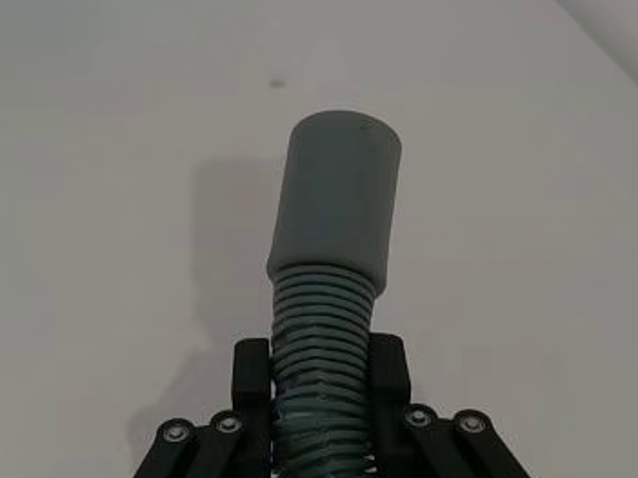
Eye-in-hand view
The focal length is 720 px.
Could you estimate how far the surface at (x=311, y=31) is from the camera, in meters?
The depth is 0.311 meters.
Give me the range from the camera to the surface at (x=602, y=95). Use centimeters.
That's 33.1 centimeters.
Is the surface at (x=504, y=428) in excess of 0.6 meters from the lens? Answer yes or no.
No
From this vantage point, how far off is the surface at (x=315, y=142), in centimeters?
About 18.2 centimeters.
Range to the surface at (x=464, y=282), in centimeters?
Close to 27.0 centimeters.
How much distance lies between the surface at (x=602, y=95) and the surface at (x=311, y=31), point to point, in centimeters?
Roughly 13.5 centimeters in a straight line.
